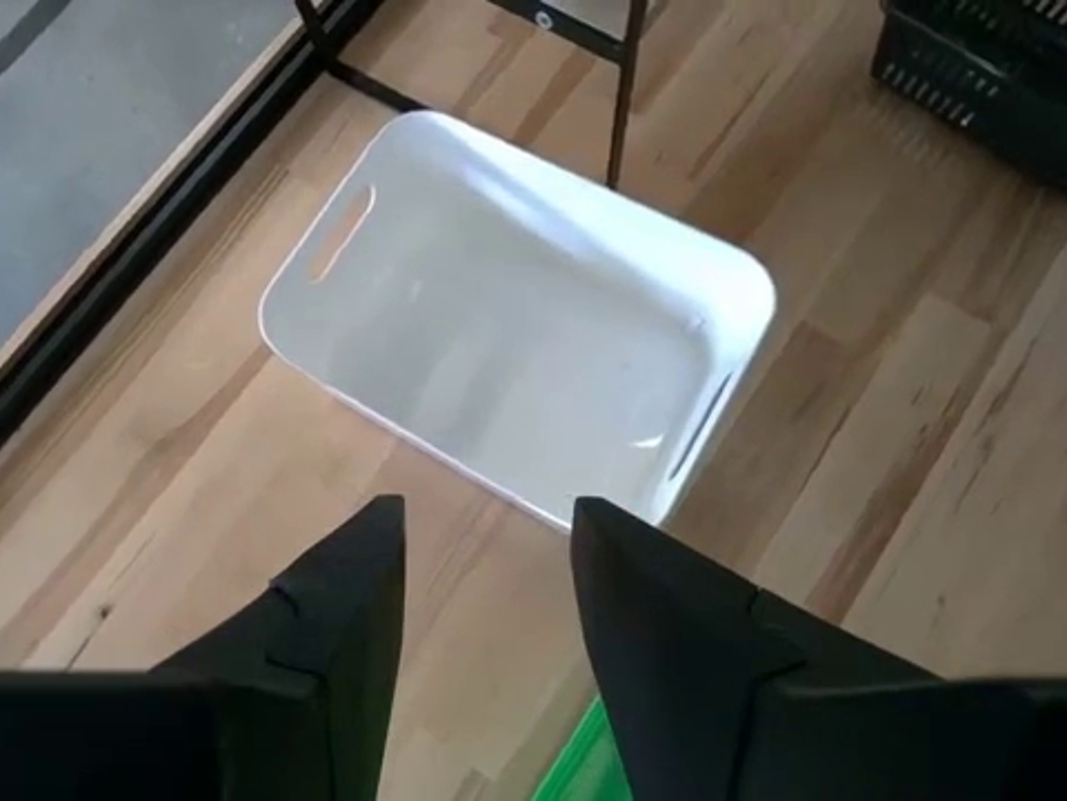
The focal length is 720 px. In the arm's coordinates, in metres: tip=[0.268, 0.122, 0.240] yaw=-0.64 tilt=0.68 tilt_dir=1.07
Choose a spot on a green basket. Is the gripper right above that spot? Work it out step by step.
Green basket: at (592, 755)
Spot straight below the gripper: (520, 609)
Error right in the picture ≈ 0.030 m
Error up in the picture ≈ -0.065 m
Picture right, in the arm's axes = (cos(yaw), sin(yaw)) = (cos(-0.64), sin(-0.64)) = (0.802, -0.597)
Picture up, in the arm's axes = (-sin(yaw), cos(yaw)) = (0.597, 0.802)
Move = error right * picture right + error up * picture up = 0.030 * (0.802, -0.597) + (-0.065) * (0.597, 0.802) = (-0.015, -0.070) m
Target = tip + move = (0.268, 0.122) + (-0.015, -0.070) = (0.253, 0.052) m
Distance to move = sqrt((-0.015)^2 + (-0.070)^2) = 0.072 m
Lined up (within 0.02 m)? 0.072 >= 0.02, so no
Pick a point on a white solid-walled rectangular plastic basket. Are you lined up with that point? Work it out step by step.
White solid-walled rectangular plastic basket: at (523, 319)
Spot straight below the gripper: (520, 609)
Error right in the picture ≈ 0.009 m
Error up in the picture ≈ 0.151 m
Picture right, in the arm's axes = (cos(yaw), sin(yaw)) = (cos(-0.64), sin(-0.64)) = (0.802, -0.597)
Picture up, in the arm's axes = (-sin(yaw), cos(yaw)) = (0.597, 0.802)
Move = error right * picture right + error up * picture up = 0.009 * (0.802, -0.597) + 0.151 * (0.597, 0.802) = (0.097, 0.116) m
Target = tip + move = (0.268, 0.122) + (0.097, 0.116) = (0.365, 0.238) m
Distance to move = sqrt(0.097^2 + 0.116^2) = 0.151 m
Lined up (within 0.02 m)? 0.151 >= 0.02, so no
